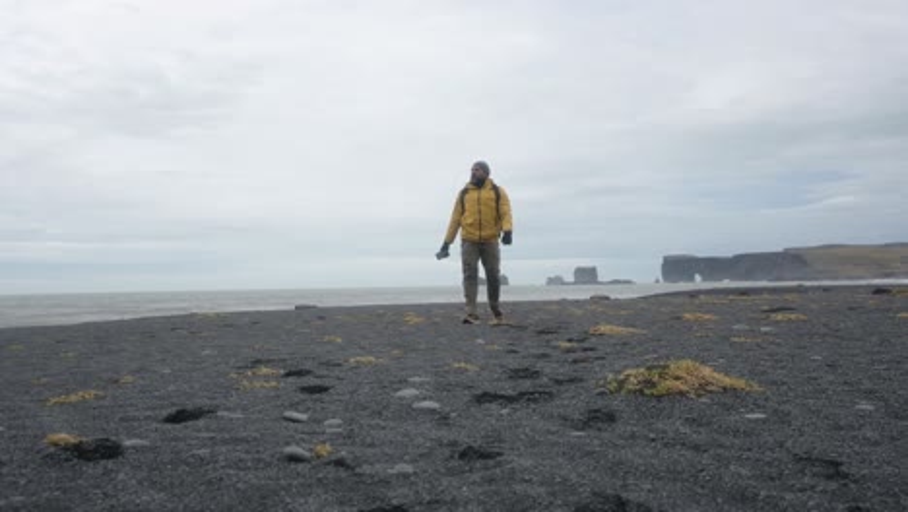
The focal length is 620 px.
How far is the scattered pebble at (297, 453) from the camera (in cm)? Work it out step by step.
Endpoints: (282, 453), (312, 454)
Real span ≈ 20.5 cm
Span in the image = √((312 − 282)² + (454 − 453)²) = 30 px
Depth = focal length × real span / span in the image = 620 × 20.5 / 30 = 423.7 cm
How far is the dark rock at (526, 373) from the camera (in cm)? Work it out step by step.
Endpoints: (506, 373), (541, 373)
Real span ≈ 42.2 cm
Span in the image = 541 − 506 = 35 px
Depth = focal length × real span / span in the image = 620 × 42.2 / 35 = 747.5 cm
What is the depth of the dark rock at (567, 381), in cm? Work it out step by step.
Endpoints: (551, 381), (583, 379)
Real span ≈ 36.6 cm
Span in the image = √((583 − 551)² + (381 − 379)²) = 32 px
Depth = focal length × real span / span in the image = 620 × 36.6 / 32 = 709.1 cm
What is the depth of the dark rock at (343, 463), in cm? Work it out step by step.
Endpoints: (327, 460), (356, 468)
Real span ≈ 19.4 cm
Span in the image = √((356 − 327)² + (468 − 460)²) = 30 px
Depth = focal length × real span / span in the image = 620 × 19.4 / 30 = 400.9 cm
